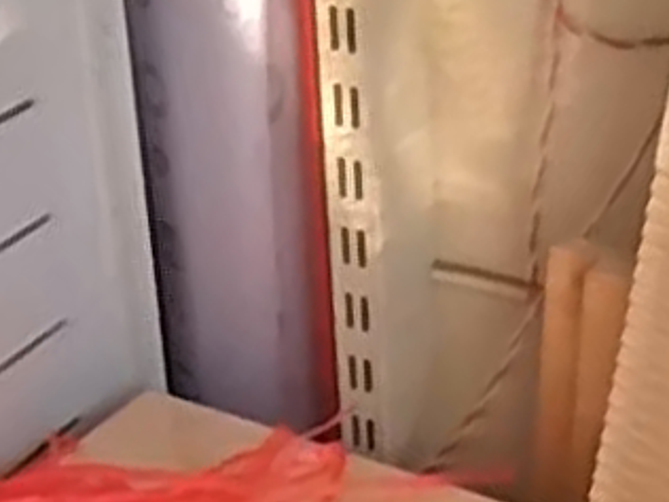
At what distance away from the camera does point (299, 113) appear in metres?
0.911

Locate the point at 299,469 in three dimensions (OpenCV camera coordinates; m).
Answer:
(-0.022, 0.136, 0.872)

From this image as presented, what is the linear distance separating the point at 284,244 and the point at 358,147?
108 mm

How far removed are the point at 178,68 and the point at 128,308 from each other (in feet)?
0.565

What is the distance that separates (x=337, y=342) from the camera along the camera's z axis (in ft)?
3.139

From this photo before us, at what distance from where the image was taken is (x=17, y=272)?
2.969 feet

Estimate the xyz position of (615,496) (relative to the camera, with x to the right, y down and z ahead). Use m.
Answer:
(0.168, 0.147, 0.821)

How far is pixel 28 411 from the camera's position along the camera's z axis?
0.938m

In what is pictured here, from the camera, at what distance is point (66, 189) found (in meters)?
0.928

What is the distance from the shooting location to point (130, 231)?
986mm

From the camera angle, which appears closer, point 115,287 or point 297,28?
point 297,28

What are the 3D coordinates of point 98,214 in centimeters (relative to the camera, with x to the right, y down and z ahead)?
(-15.7, -2.4, 95.7)

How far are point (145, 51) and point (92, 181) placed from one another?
0.092 meters

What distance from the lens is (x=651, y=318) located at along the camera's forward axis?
2.560 feet

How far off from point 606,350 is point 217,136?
12.71 inches

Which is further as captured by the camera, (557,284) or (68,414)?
(68,414)

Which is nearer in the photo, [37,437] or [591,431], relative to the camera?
[591,431]

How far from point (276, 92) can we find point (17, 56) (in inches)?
6.36

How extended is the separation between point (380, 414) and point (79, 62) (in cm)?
31.0

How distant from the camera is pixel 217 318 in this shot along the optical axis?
103.4 centimetres

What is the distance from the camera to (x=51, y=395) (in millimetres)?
953
